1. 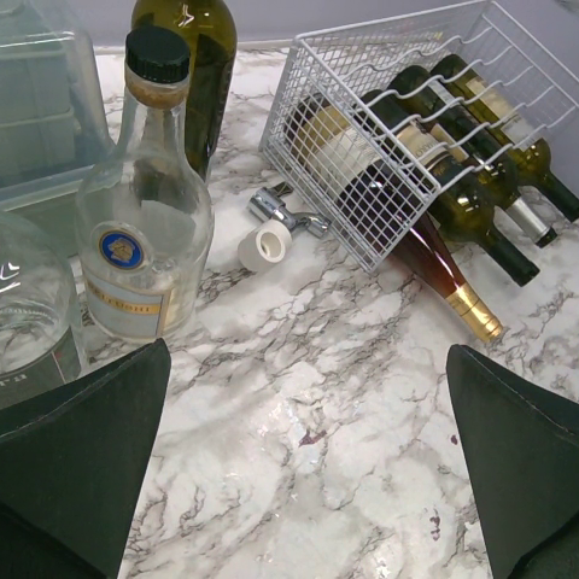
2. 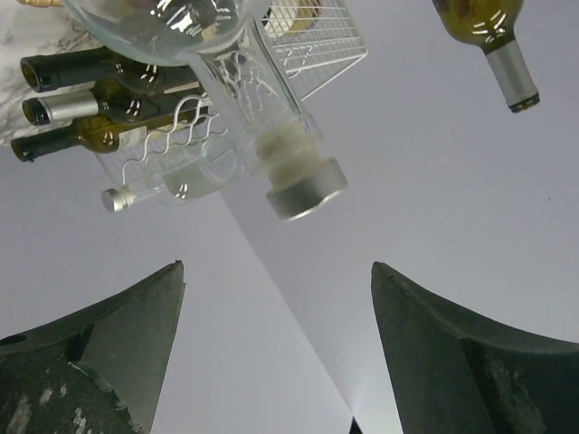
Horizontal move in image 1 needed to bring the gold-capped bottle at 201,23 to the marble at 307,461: right.
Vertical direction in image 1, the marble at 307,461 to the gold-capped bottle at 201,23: up.
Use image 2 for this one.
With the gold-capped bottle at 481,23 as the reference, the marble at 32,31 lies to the left in the picture.
